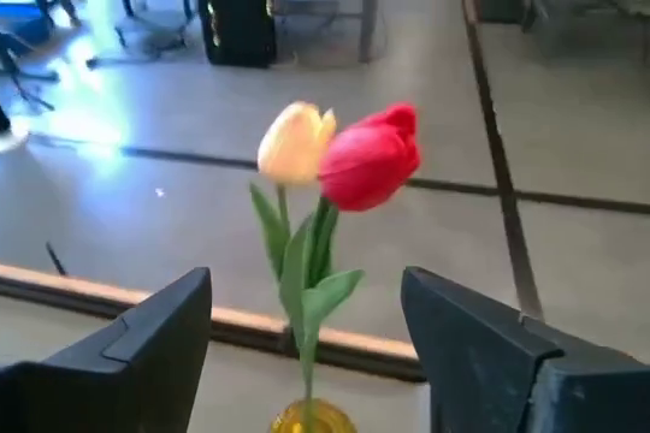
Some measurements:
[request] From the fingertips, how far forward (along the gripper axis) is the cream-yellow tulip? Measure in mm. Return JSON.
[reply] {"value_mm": 105}
